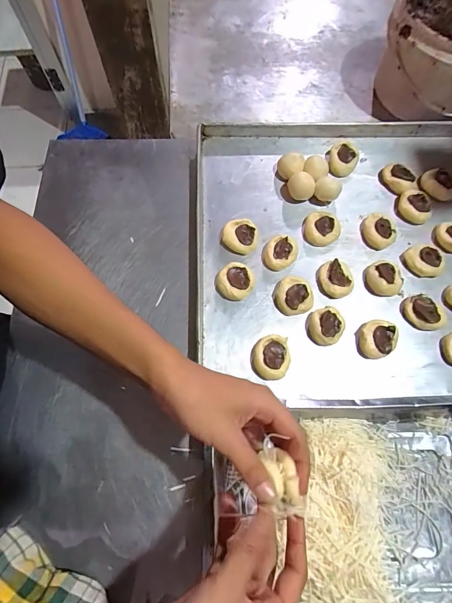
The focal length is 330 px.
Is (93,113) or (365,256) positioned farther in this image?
(93,113)

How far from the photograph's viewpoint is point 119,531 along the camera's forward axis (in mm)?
370

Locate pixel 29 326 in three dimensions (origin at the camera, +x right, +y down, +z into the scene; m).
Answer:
(-0.264, 0.033, 0.444)

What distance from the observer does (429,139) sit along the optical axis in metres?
0.596

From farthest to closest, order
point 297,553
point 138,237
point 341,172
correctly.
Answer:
point 341,172
point 138,237
point 297,553

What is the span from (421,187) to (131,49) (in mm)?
1159

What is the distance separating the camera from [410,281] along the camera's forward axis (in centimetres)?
49.3

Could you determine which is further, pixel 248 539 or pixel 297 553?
pixel 297 553

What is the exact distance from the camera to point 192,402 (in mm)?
277

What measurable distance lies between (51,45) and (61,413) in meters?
1.502

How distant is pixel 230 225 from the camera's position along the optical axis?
0.498m

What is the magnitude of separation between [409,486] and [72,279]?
0.443m

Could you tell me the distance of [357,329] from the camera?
46.5 cm

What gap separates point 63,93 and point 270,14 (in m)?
1.150

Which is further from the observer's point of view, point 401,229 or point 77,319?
point 401,229

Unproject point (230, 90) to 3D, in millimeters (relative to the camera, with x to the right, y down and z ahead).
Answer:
(10, -412, 645)

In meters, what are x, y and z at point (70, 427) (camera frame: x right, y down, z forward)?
(-0.188, 0.152, 0.399)

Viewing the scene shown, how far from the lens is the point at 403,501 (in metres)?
0.390

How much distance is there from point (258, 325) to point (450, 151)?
0.484 meters

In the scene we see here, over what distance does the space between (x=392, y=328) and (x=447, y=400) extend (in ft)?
0.344

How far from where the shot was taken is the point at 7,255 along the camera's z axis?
294 millimetres

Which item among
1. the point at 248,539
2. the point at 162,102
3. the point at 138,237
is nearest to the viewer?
the point at 248,539

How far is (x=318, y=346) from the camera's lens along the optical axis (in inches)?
17.83
